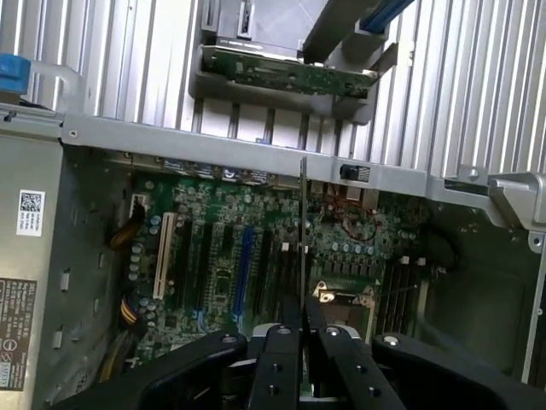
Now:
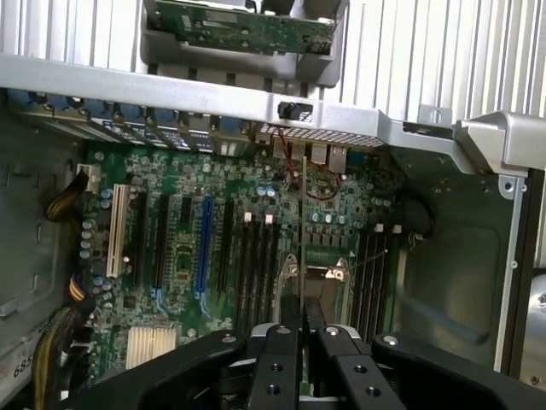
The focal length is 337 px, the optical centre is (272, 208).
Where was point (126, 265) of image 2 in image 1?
[169, 287]
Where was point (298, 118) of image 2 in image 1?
[356, 178]
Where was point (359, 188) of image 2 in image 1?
[387, 221]
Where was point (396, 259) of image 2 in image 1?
[418, 288]
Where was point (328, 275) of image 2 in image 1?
[354, 301]
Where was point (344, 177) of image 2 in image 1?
[374, 211]
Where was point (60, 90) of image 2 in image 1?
[151, 151]
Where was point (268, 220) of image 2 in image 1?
[305, 251]
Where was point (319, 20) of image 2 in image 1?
[363, 72]
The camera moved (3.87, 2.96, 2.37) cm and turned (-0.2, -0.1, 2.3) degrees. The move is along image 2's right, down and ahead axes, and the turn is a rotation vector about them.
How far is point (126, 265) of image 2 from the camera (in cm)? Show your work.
Same point in image 1: (169, 287)
Lens distortion: small
Without the rotation = (169, 287) rotated by (0.2, 0.1, -2.3) degrees = (173, 290)
Shift in x = 173 − 126 = 47 px
Pixels from centre = 173 − 272 = -99 px
Depth = (focal length × move right − pixels from centre × move ahead) ÷ shift = (337 × 3.87 − (-99) × 2.37) ÷ 47 = (1304.19 − (-234.63)) ÷ 47 = 1538.82 ÷ 47 = 32.7 cm
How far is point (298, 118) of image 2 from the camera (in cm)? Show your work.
Same point in image 1: (356, 178)
Lens distortion: small
Without the rotation = (356, 178) rotated by (0.2, 0.1, -2.3) degrees = (355, 173)
Shift in x = 355 − 298 = 57 px
Pixels from centre = 355 − 272 = 83 px
Depth = (focal length × move right − pixels from centre × move ahead) ÷ shift = (337 × 3.87 − 83 × 2.37) ÷ 57 = (1304.19 − 196.71) ÷ 57 = 1107.48 ÷ 57 = 19.4 cm
